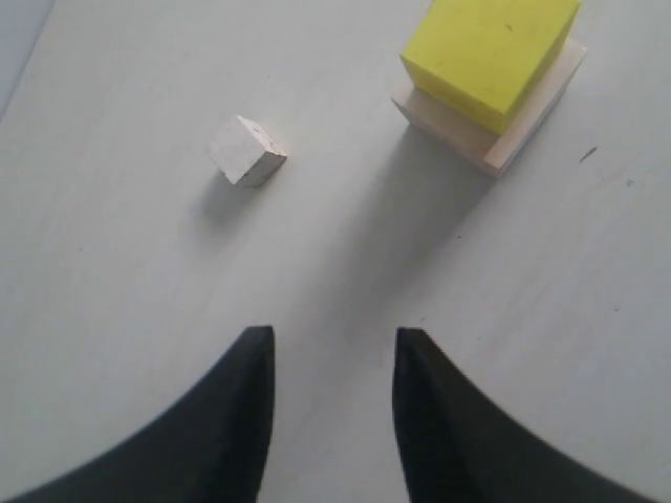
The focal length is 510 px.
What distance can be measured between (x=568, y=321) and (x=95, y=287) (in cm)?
40.5

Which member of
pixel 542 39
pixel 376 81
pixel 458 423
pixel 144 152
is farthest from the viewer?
pixel 144 152

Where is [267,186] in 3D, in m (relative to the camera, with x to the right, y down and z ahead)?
(-0.055, -0.035, 0.432)

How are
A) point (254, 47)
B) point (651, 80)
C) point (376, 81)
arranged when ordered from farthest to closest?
1. point (254, 47)
2. point (376, 81)
3. point (651, 80)

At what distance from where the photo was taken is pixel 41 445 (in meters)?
0.505

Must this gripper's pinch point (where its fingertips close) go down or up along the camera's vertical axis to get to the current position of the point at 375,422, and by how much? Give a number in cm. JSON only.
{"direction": "down", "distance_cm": 12.1}

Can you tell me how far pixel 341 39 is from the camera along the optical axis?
0.411m

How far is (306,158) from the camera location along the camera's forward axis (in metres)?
0.421

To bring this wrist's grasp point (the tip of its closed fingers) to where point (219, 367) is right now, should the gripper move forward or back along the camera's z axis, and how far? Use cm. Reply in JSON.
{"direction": "back", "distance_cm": 2.4}

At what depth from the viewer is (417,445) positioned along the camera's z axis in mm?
100

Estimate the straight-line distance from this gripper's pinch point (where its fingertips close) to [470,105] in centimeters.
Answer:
19.0

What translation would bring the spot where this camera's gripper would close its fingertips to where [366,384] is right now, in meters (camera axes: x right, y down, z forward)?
(0.024, 0.091, 0.288)

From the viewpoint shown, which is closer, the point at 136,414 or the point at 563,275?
the point at 563,275

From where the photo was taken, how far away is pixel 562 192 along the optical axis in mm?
364

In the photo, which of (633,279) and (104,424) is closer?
(633,279)

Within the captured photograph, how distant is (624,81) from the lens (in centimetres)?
35.2

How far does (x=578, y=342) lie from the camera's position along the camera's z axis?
1.185 feet

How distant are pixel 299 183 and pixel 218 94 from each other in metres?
0.108

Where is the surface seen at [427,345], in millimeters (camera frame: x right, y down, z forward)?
(20, 25, 108)

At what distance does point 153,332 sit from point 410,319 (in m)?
0.233

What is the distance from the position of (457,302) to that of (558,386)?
0.088m

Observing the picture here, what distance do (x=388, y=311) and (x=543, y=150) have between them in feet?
0.537

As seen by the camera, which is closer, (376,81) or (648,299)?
(648,299)

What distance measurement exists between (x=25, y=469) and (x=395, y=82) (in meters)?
0.508

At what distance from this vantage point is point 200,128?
451 mm

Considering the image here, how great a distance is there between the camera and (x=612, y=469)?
0.355 meters

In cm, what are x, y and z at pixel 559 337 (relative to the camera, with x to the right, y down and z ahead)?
(15.8, 7.7, 36.5)
